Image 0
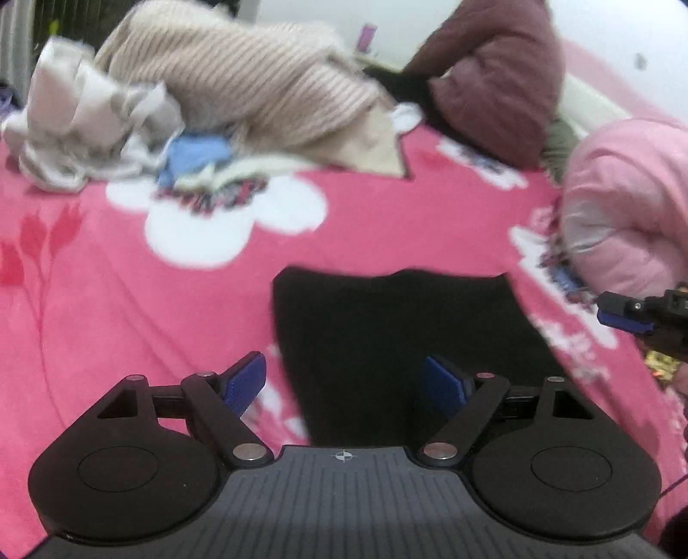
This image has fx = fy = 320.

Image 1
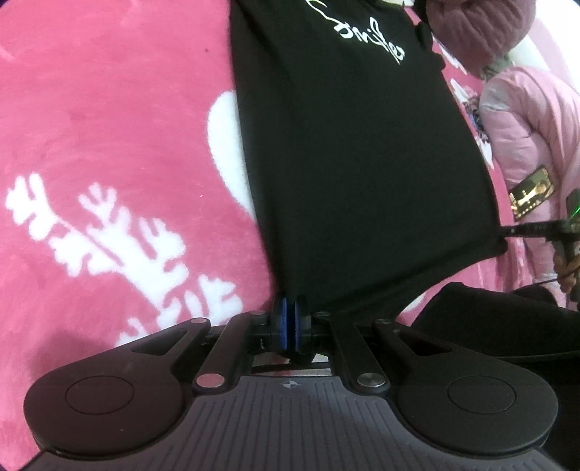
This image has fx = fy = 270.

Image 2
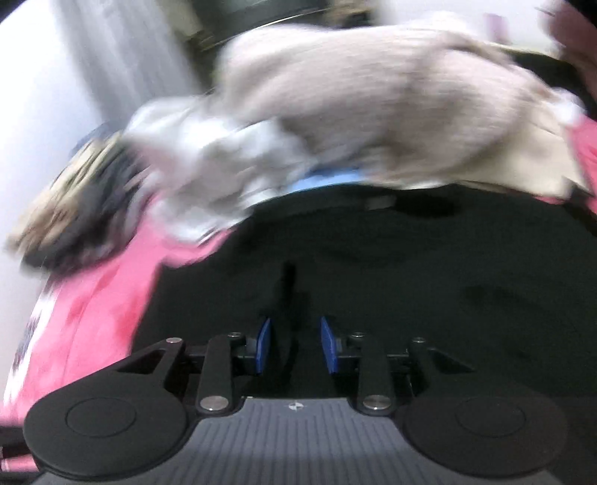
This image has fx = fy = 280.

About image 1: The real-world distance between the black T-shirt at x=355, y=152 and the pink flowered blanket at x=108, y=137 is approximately 17.3 cm.
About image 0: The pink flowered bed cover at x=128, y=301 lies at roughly 18.0 cm from the camera.
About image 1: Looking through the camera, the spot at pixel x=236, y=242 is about 14.8 cm away.
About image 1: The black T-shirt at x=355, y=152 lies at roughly 20.2 cm from the camera.
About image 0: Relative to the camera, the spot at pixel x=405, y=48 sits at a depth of 132.5 cm.
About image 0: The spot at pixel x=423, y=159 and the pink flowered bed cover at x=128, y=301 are 50.1 cm apart.
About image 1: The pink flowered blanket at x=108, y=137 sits 11.8 cm from the camera.
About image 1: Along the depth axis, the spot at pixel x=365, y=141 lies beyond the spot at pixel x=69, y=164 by 10.8 cm.
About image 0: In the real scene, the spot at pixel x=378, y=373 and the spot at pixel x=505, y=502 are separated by 14.3 cm, point to point.
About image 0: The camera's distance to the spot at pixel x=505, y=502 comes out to 4.4 cm.
